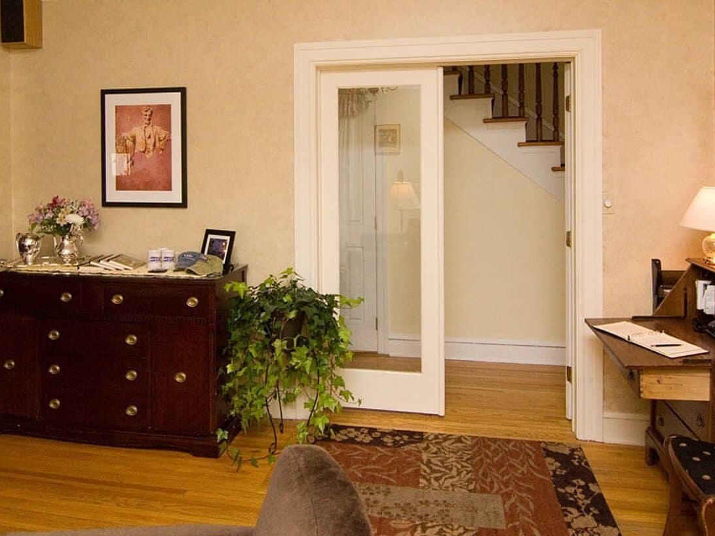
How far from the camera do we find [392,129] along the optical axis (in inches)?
162

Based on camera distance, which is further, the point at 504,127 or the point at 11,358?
the point at 504,127

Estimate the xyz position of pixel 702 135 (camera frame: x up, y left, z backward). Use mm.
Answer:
(689, -1800, -3592)

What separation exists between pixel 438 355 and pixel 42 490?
2.27 meters

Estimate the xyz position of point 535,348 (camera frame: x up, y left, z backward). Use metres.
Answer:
(-0.65, -1.43, -5.50)

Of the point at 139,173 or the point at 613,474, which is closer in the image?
the point at 613,474

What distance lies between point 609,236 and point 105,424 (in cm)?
291

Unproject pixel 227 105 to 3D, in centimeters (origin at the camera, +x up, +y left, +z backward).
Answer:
(97, 78, -403)

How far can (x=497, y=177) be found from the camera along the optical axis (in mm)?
5427

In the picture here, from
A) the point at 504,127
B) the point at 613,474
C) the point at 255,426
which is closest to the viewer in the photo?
the point at 613,474

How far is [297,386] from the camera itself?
13.0 feet

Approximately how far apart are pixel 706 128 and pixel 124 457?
349 centimetres

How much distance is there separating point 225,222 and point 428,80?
1473 millimetres

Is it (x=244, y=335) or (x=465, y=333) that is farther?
(x=465, y=333)

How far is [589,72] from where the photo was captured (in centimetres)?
366

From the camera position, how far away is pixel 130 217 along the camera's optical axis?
4185mm

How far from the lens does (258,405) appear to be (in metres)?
3.52

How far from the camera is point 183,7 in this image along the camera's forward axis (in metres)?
4.04

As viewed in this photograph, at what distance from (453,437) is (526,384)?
1.28 metres

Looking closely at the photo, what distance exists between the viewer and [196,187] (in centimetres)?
409

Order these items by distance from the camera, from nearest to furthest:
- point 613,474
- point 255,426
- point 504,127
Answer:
point 613,474 < point 255,426 < point 504,127

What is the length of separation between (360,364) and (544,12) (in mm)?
2286

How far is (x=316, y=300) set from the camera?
3.59 m
